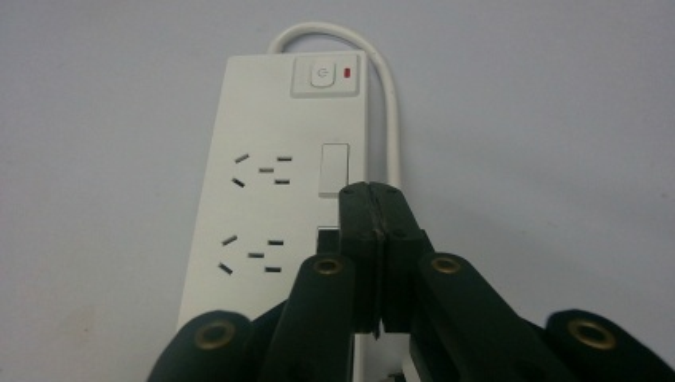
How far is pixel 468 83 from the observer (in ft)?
0.688

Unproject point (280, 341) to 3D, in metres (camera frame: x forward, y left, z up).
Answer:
(0.054, 0.009, -0.024)

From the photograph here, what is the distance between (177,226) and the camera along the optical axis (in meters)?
0.200

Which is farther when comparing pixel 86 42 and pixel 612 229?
pixel 86 42

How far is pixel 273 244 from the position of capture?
16.5 centimetres

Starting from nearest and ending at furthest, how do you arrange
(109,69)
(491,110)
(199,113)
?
(491,110)
(199,113)
(109,69)

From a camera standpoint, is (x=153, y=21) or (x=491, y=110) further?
(x=153, y=21)

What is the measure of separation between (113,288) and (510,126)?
24.2 centimetres

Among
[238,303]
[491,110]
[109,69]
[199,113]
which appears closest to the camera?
[238,303]

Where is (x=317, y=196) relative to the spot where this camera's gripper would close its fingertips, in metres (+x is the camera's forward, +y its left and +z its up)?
(0.058, 0.018, 0.004)

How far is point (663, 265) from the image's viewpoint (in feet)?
0.539

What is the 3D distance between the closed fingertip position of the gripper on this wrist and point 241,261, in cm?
7.9

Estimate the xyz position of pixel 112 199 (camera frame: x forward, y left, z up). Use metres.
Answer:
(0.212, 0.138, -0.006)

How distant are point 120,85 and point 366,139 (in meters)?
0.186

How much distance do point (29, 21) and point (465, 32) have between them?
0.337 meters

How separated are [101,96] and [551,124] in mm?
292

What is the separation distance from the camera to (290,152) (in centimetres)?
18.0

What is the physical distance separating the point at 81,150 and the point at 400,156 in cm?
20.7

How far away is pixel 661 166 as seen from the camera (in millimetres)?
180

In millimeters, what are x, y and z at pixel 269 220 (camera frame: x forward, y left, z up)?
(169, 33, -15)

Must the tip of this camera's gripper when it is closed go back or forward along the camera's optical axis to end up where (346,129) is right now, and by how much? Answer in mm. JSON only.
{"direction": "forward", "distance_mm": 69}

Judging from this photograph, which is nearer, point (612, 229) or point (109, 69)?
point (612, 229)

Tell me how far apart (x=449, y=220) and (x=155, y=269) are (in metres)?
0.164

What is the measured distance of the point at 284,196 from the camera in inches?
6.78

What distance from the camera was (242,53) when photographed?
0.785 feet

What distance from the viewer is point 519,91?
0.670ft

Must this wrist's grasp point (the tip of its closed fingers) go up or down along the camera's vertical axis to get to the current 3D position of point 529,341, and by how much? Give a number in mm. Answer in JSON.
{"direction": "down", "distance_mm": 16}
